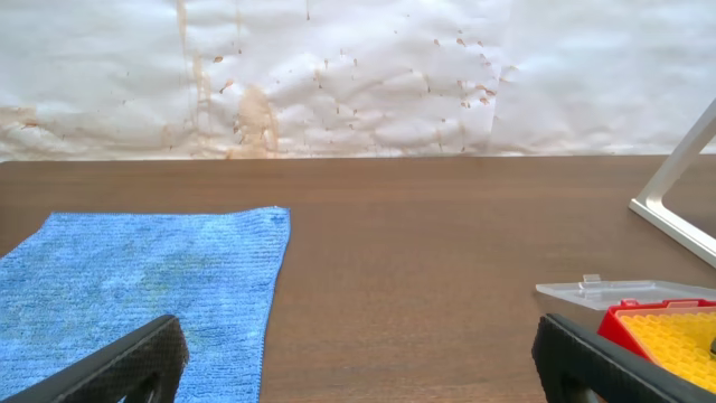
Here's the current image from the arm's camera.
the tip box at (x=670, y=335) camera distance (metres) = 0.250
the surface at (x=515, y=314) observed depth (metres) = 0.322
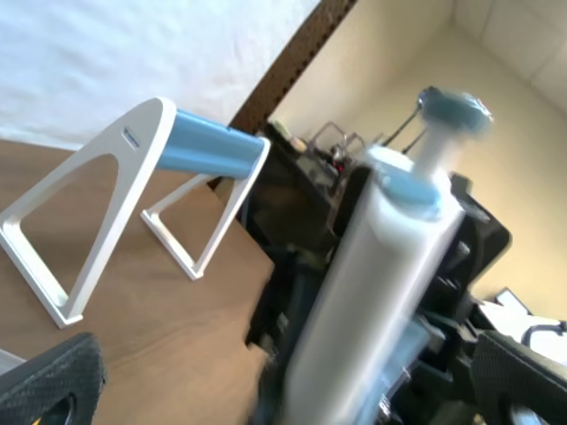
the surface at (x=222, y=400) camera distance (metres) = 0.540
the pipette at (x=382, y=272) observed depth (metres) = 0.110
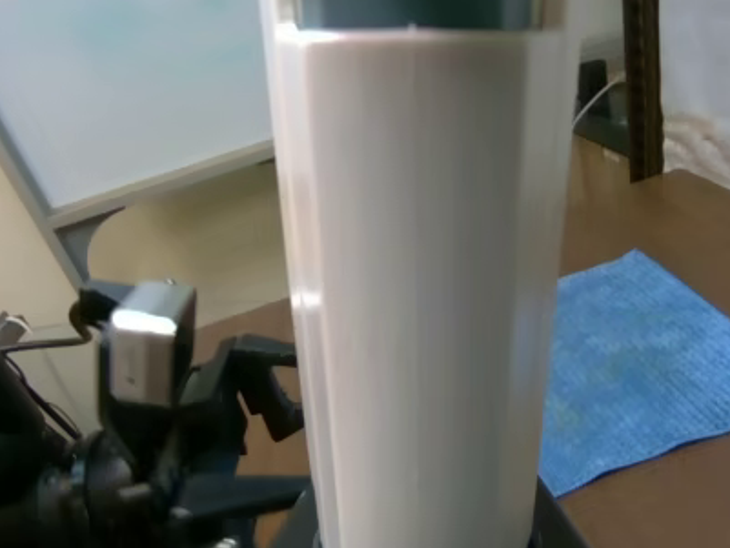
the surface at (x=676, y=39) camera distance (metres) = 0.798
the cloth at (x=665, y=366) observed depth (metres) = 0.517
